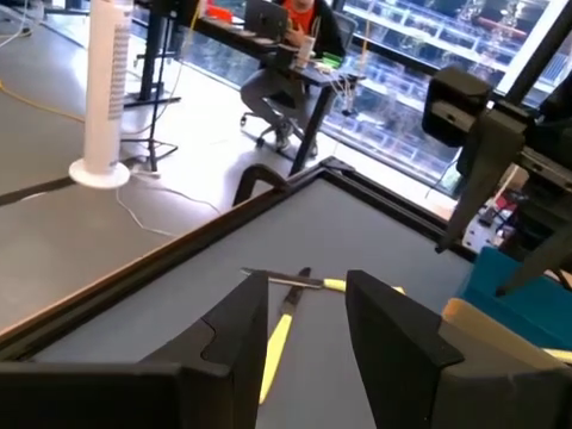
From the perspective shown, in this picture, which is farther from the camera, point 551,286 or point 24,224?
point 24,224

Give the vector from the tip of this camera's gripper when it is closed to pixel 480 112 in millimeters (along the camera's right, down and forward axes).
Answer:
(118, -85, 141)

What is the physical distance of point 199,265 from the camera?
0.446 metres

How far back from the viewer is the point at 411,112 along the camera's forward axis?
3.236 metres

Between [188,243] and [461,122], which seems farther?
[188,243]

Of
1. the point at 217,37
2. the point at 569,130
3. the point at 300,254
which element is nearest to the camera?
the point at 569,130

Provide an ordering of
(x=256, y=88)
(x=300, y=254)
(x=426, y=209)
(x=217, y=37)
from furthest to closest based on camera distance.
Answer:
(x=256, y=88), (x=217, y=37), (x=426, y=209), (x=300, y=254)

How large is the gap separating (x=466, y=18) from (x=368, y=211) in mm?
2848

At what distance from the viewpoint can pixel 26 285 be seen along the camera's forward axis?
51.42 inches

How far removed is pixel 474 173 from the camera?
0.233m

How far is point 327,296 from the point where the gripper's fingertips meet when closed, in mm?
377

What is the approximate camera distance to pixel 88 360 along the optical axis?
12.15 inches

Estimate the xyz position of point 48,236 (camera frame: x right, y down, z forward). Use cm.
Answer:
(-97.3, 9.0, 152.7)

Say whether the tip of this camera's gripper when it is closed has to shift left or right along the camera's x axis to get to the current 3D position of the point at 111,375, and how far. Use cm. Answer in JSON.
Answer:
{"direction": "left", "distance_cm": 2.2}

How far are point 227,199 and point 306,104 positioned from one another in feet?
2.609

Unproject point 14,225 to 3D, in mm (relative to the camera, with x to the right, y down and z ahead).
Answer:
(-1108, 46, 1517)

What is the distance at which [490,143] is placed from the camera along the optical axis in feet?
0.763

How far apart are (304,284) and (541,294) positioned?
13.95 inches

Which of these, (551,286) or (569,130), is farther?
(551,286)

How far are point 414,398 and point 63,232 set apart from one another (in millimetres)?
1785

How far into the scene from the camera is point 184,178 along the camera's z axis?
2258 millimetres

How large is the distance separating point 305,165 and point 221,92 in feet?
4.702

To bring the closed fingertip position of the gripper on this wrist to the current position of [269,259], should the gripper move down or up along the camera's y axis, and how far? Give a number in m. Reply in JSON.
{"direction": "down", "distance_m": 0.037}

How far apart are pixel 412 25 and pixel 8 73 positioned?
3.019 metres

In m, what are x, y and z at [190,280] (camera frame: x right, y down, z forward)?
(-0.106, 0.073, 0.421)

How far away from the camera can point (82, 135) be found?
90.21 inches

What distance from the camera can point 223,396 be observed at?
0.051 metres
